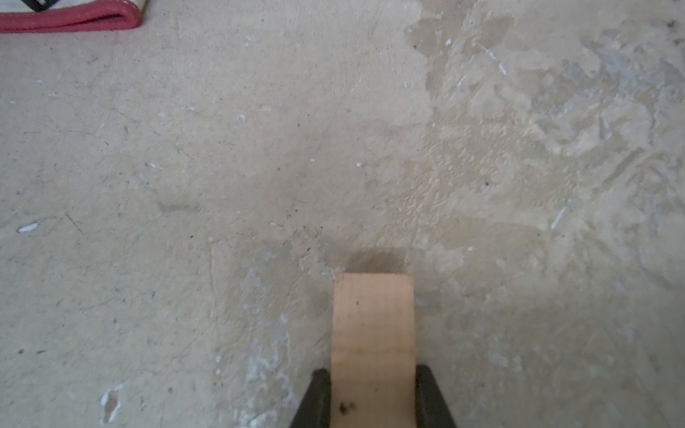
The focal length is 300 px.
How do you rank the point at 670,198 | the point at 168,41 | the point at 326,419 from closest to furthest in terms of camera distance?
1. the point at 326,419
2. the point at 670,198
3. the point at 168,41

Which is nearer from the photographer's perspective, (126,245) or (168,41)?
(126,245)

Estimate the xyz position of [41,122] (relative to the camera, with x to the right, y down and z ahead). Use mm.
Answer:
(-123, -35, 136)

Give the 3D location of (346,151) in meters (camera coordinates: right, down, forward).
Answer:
(0.002, -0.023, 0.121)

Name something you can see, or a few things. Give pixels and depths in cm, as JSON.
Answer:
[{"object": "plain tan wooden block", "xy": [373, 321], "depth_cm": 9.2}]

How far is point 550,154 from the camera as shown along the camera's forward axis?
114 mm

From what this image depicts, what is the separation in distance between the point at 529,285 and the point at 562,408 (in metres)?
0.037

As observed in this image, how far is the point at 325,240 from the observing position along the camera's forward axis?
0.113m

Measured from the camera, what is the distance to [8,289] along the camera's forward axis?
119 mm

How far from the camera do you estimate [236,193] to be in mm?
121

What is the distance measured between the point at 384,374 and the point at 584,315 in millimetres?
73

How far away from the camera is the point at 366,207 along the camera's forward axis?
4.52 inches

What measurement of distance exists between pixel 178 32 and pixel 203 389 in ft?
0.456

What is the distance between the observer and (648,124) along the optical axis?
4.48 inches

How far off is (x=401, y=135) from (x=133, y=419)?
0.131m

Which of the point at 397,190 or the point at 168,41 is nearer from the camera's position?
the point at 397,190

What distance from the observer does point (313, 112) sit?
127 mm

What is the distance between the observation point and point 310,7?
14.1 cm
